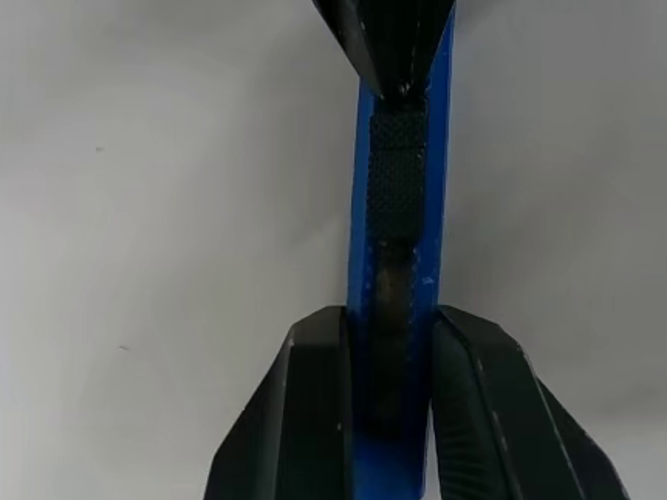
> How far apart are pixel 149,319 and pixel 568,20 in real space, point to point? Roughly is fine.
About 10 cm.
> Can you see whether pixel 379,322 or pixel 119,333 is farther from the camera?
Pixel 119,333.
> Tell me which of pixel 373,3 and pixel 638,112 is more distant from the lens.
Pixel 638,112.
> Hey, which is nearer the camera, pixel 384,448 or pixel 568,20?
Pixel 384,448.
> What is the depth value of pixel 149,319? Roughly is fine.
About 12 cm.
